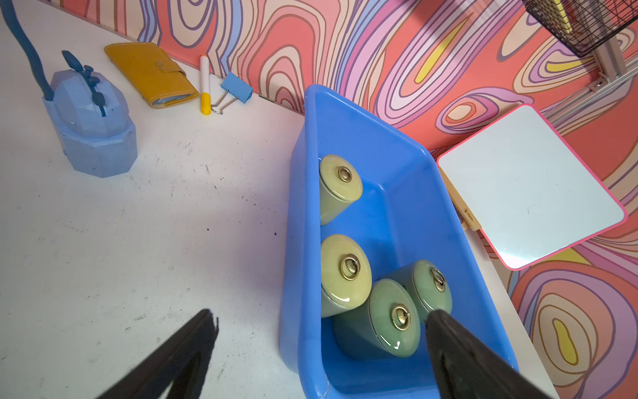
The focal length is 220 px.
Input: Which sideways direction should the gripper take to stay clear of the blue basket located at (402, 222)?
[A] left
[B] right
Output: [A]
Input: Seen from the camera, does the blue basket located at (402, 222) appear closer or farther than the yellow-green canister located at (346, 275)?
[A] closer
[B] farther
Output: [B]
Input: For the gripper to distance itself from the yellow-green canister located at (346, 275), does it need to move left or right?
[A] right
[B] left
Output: [B]
